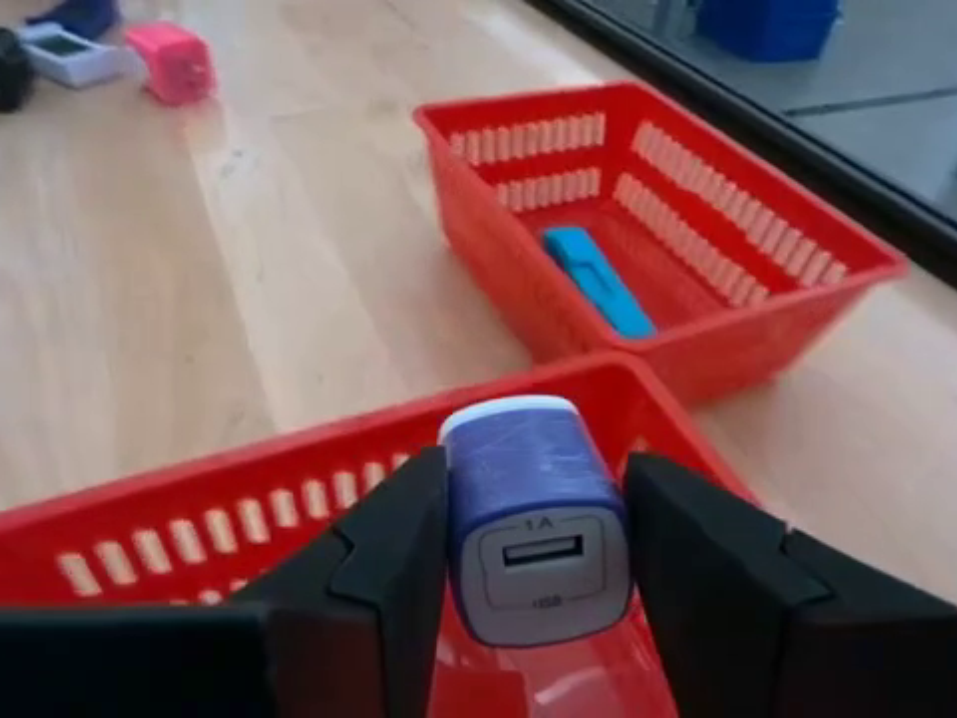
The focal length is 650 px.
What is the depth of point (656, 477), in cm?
9.0
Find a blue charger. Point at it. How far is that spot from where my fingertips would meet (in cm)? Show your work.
Where the fingertips would meet: pixel (534, 472), depth ≈ 10.9 cm
Blue charger: pixel (527, 511), depth ≈ 9.3 cm
Ahead = object depth − fingertip depth = 9.3 − 10.9 = -1.6 cm
Right of the fingertips ≈ -0.3 cm
Down from the fingertips ≈ 0.3 cm
Distance = √(ahead² + right² + down²) = √((-1.6)² + (-0.3)² + 0.3²) = 1.7 cm
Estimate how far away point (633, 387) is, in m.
0.15
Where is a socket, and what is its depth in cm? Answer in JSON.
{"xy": [533, 565], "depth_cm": 9.6}
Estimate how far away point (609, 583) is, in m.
0.10
